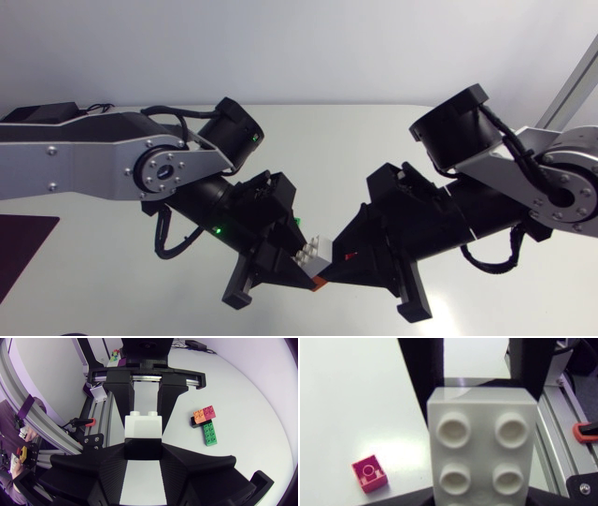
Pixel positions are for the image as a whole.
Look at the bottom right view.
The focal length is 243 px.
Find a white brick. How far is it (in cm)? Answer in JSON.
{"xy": [479, 481], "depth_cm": 8.1}
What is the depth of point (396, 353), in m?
0.41
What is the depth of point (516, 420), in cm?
7.7
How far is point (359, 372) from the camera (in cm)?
36.6
